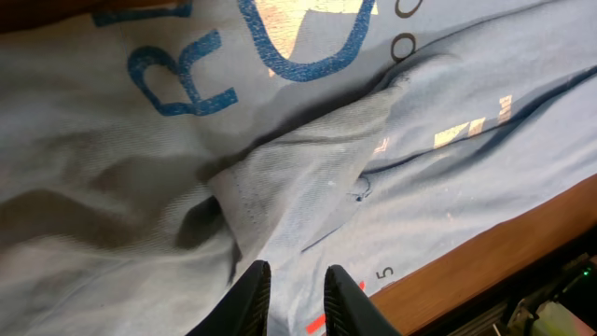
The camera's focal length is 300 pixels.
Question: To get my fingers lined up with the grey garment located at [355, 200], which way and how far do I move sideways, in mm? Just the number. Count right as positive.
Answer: 33

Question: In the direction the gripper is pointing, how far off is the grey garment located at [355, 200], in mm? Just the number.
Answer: 79

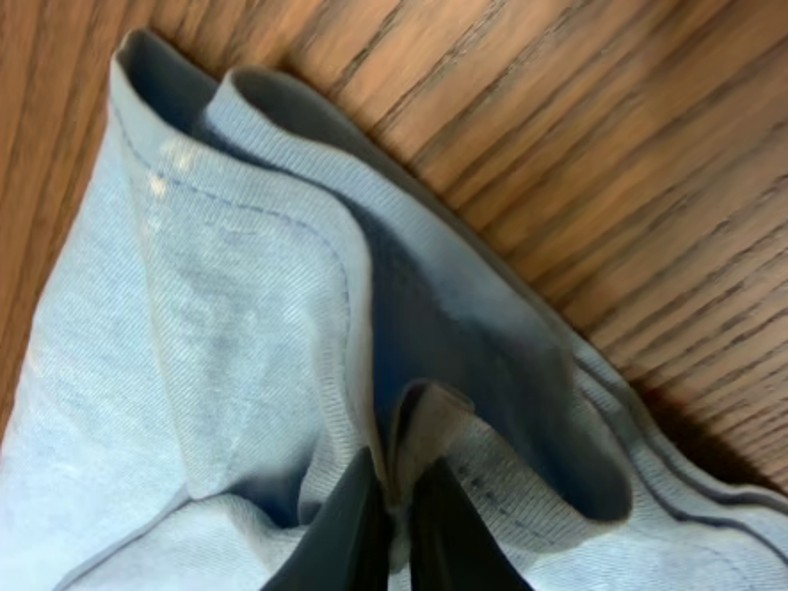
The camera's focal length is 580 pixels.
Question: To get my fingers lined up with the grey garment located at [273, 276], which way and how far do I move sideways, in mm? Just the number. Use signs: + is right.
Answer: -24

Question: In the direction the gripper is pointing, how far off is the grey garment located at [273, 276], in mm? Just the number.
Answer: 27

